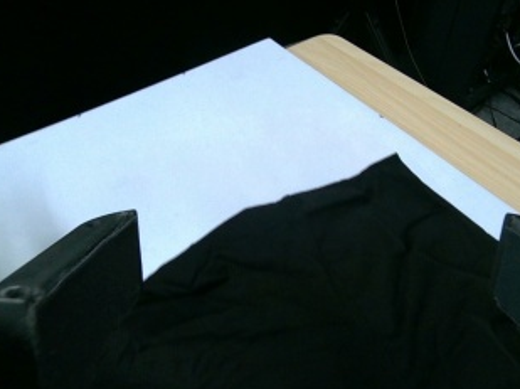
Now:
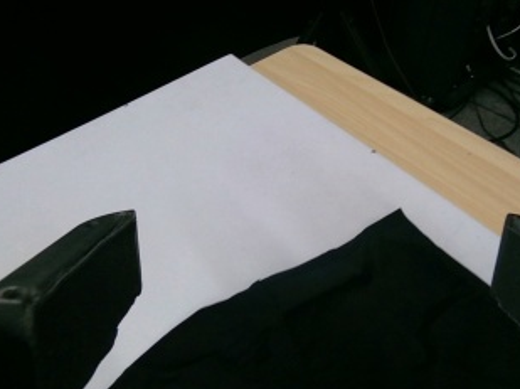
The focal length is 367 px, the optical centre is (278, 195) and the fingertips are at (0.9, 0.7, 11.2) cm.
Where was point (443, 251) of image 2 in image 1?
[425, 184]
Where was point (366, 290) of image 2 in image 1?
[365, 206]
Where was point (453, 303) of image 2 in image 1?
[429, 218]
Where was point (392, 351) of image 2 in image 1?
[381, 244]
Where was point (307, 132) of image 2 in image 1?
[328, 99]
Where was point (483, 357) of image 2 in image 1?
[446, 251]
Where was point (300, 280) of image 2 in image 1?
[318, 194]
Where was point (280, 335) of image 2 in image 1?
[302, 227]
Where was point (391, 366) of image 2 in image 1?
[378, 252]
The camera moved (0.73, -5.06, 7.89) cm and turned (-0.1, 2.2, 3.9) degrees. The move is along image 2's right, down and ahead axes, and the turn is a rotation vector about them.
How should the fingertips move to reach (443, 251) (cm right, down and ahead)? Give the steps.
Match in image 1: (425, 184)
Lens distortion: small
With the camera's turn undone = (425, 184) rotated by (0.1, -2.2, -3.9) degrees = (408, 174)
Disparity in y = 174 − 251 = -77 px
Pixels from centre = 174 − 195 = -21 px
Depth = (focal length × move down − pixels from centre × move ahead) / disparity = (367 × (-5.06) − (-21) × 7.89) / (-77) = (-1857.02 − (-165.69)) / (-77) = -1691.33 / (-77) = 22.0 cm
Right of the camera = (x − centre x) × depth / focal length = (443 − 278) × 22.0 / 367 = 9.9 cm
Down from the camera = (y − centre y) × depth / focal length = (251 − 195) × 22.0 / 367 = 3.4 cm
Offset = (right, down, depth) − fingertips = (9.9, 3.4, 22.0) − (0.9, 0.7, 11.2) = (9.0, 2.7, 10.8) cm
Would closing now pinch that exact spot? no
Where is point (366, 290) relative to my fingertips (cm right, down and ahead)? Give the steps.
Match in image 1: (365, 206)
Lens distortion: small
With the camera's turn undone = (365, 206) rotated by (0.1, -2.2, -3.9) degrees = (351, 200)
Disparity in y = 200 − 290 = -90 px
Pixels from centre = 200 − 195 = 5 px
Depth = (focal length × move down − pixels from centre × move ahead) / disparity = (367 × (-5.06) − 5 × 7.89) / (-90) = (-1857.02 − 39.45) / (-90) = -1896.47 / (-90) = 21.1 cm
Right of the camera = (x − centre x) × depth / focal length = (366 − 278) × 21.1 / 367 = 5.1 cm
Down from the camera = (y − centre y) × depth / focal length = (290 − 195) × 21.1 / 367 = 5.5 cm
Offset = (right, down, depth) − fingertips = (5.1, 5.5, 21.1) − (0.9, 0.7, 11.2) = (4.2, 4.8, 9.9) cm
Would closing now pinch that exact spot? no
